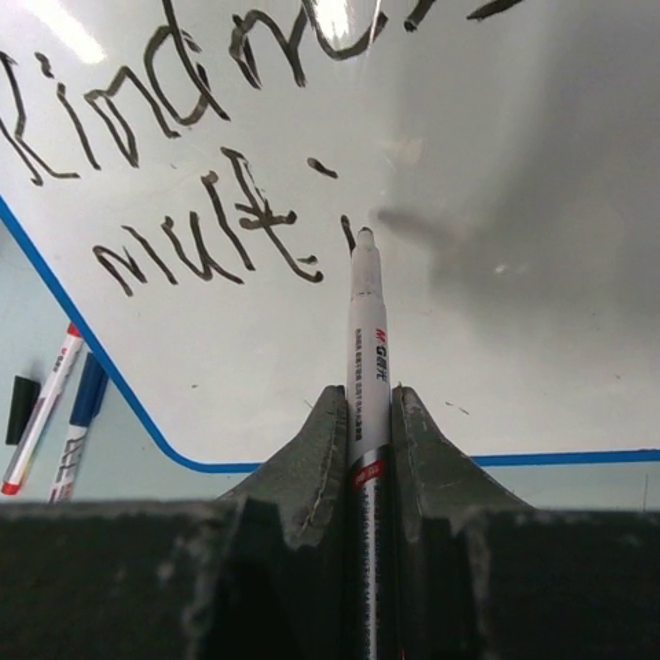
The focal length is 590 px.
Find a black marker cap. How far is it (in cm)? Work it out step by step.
Pixel: (25, 391)
Edge pixels: (18, 442), (27, 378)
Span in pixels = sqrt((27 - 18)^2 + (442 - 378)^2) = 65 px
True span ≈ 3.8 cm
Distance from the camera = focal length * true span / span in pixels = 590 * 3.8 / 65 = 34.5 cm
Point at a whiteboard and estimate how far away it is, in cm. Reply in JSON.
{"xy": [640, 175], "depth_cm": 15.5}
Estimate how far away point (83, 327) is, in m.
0.235
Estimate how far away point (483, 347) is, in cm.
20.0
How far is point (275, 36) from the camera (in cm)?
15.3
